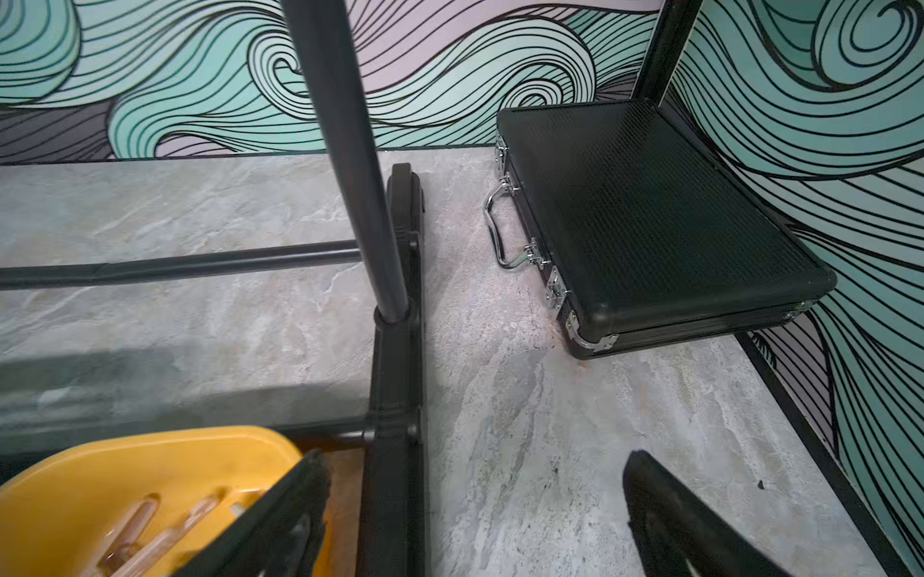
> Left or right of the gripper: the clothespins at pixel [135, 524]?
left
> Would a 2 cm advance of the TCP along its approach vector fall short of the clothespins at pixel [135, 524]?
yes
